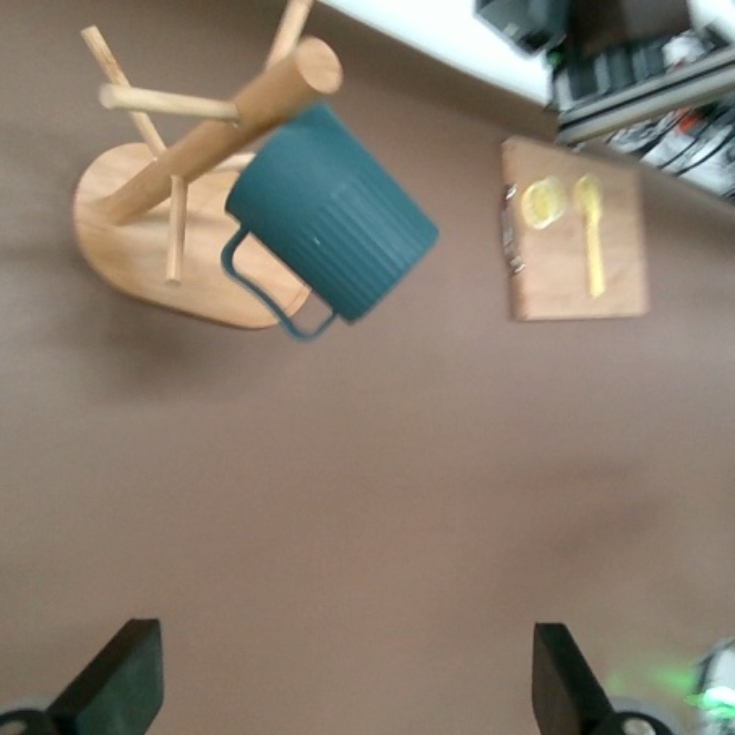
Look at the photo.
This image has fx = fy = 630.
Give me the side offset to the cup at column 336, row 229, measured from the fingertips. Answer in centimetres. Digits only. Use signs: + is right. -1.8
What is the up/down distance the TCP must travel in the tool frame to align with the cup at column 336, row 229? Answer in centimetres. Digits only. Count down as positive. -13.5
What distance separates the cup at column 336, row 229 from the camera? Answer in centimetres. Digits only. 33.0
